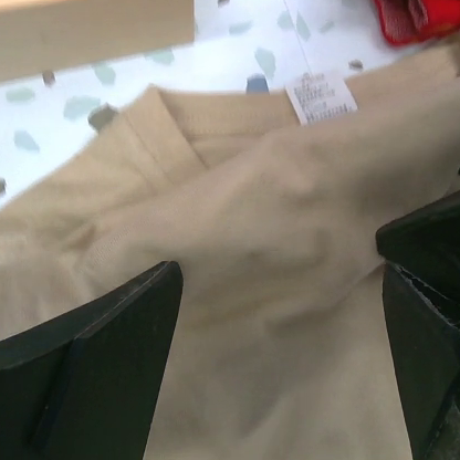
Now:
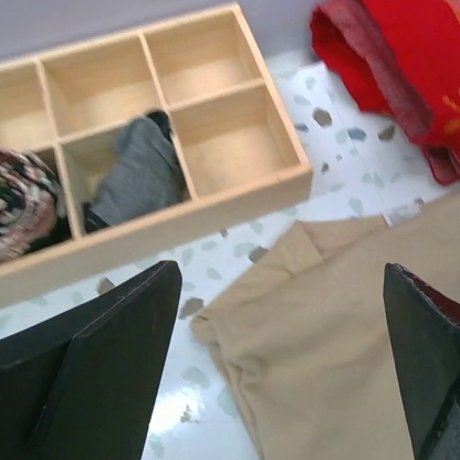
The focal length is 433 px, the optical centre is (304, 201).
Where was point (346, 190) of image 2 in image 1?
[253, 36]
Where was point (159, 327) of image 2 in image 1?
on the gripper
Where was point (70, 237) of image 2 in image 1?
out of view
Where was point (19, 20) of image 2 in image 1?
out of view
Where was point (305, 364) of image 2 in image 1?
hidden
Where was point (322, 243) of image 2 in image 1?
[208, 111]
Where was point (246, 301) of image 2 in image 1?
[74, 188]
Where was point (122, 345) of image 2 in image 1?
on the gripper
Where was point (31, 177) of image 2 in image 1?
out of view
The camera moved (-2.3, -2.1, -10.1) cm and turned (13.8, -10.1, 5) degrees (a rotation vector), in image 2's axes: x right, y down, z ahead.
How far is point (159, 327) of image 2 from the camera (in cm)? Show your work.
Match in image 1: it moves with the camera, so can't triangulate
Depth by eye ≈ 12.6 cm
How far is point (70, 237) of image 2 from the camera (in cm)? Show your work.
Match in image 1: out of view, so can't triangulate
Depth by eye ≈ 27.0 cm
